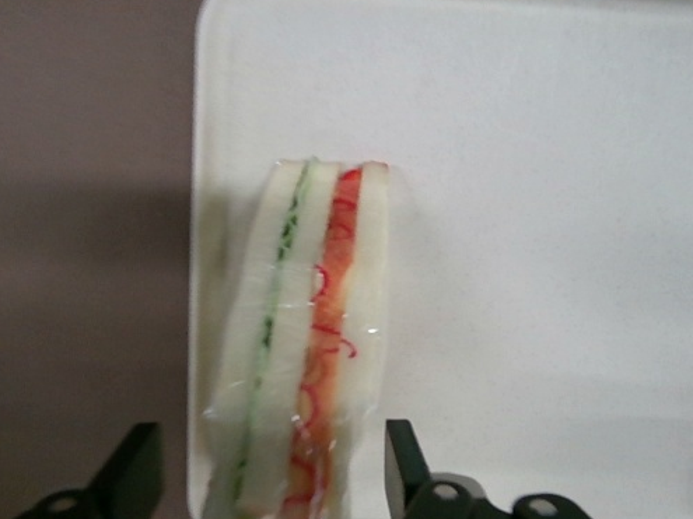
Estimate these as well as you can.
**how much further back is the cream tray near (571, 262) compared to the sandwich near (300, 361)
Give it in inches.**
From the camera, the cream tray near (571, 262) is more distant than the sandwich near (300, 361) by 3.0 inches.

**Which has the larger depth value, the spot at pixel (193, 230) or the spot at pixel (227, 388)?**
When the spot at pixel (193, 230) and the spot at pixel (227, 388) are compared by camera distance, the farther is the spot at pixel (193, 230).

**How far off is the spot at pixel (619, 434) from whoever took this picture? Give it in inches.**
Relative to the camera, the spot at pixel (619, 434) sits at a depth of 10.0 inches.

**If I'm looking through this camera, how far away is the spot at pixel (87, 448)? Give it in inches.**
The depth of the spot at pixel (87, 448) is 10.3 inches.

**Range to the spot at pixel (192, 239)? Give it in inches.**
Judging by eye, the spot at pixel (192, 239) is 9.4 inches from the camera.

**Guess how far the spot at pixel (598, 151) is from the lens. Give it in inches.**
The spot at pixel (598, 151) sits 9.1 inches from the camera.

